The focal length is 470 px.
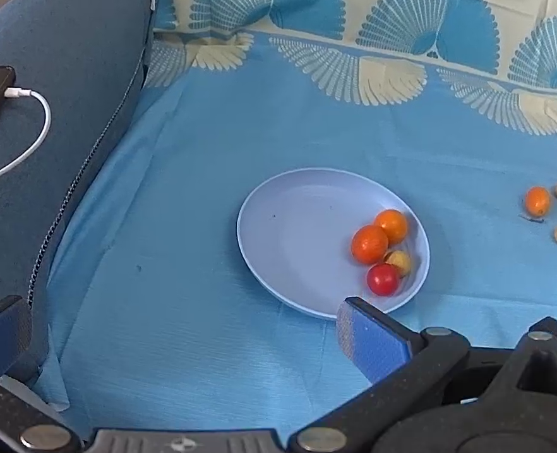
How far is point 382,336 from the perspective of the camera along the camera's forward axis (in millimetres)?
117

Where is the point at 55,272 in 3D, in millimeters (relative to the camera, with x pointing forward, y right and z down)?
(412, -210, 47)

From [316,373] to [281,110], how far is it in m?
0.37

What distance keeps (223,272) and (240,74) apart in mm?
348

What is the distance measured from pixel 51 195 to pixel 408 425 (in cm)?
40.3

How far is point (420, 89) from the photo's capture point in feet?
2.33

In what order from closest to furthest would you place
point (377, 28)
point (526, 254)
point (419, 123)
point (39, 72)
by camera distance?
point (39, 72), point (526, 254), point (419, 123), point (377, 28)

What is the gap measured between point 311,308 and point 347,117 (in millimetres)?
315

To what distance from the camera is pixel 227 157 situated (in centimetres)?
55.6

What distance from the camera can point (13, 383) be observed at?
1.018 feet

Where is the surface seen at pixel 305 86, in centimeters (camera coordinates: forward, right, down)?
(66.5, 4.3, -20.2)

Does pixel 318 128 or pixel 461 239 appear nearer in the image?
pixel 461 239

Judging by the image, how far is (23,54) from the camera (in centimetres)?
39.7

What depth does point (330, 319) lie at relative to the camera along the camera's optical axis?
40.1 cm

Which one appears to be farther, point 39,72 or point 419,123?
point 419,123

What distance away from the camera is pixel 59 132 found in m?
0.40

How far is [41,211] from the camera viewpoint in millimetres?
378
